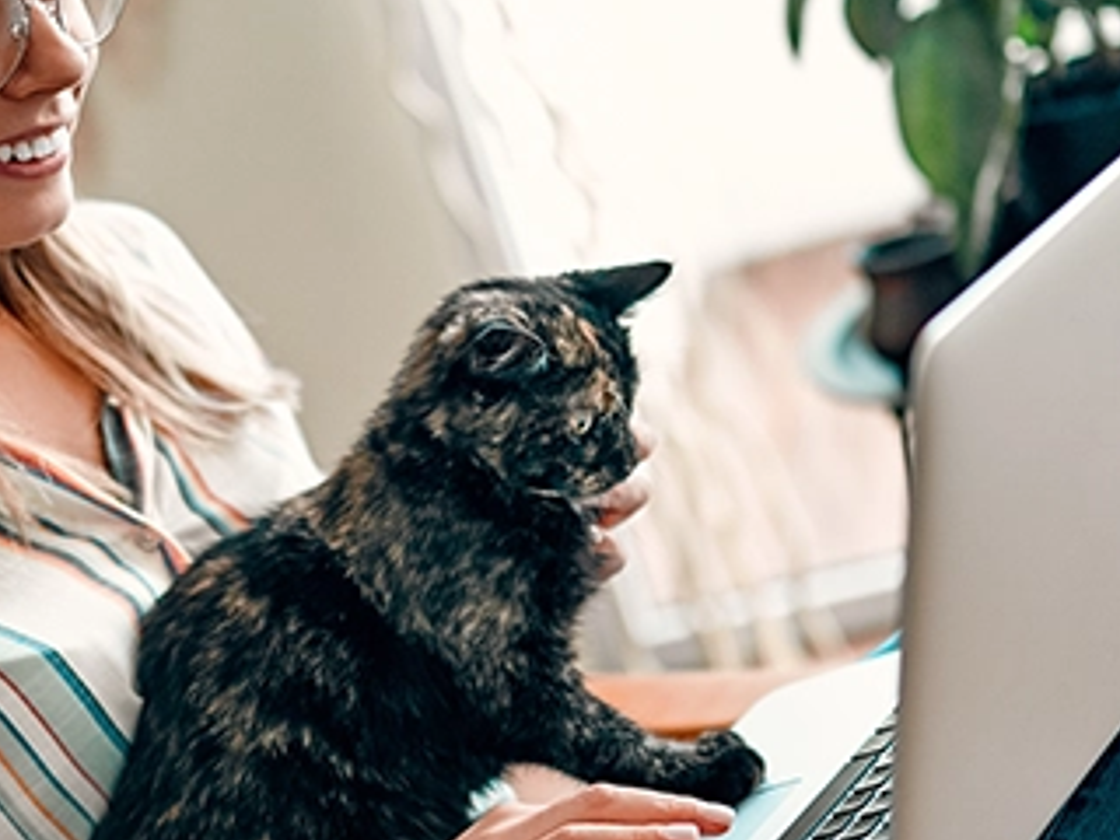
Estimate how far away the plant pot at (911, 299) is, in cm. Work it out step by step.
Endpoints: (900, 232), (900, 370)
Real span ≈ 12.9 cm
Span in the image = 370 - 232 = 138 px
Focal length ≈ 2370 px
Depth = focal length * real span / span in the image = 2370 * 12.9 / 138 = 221.5 cm
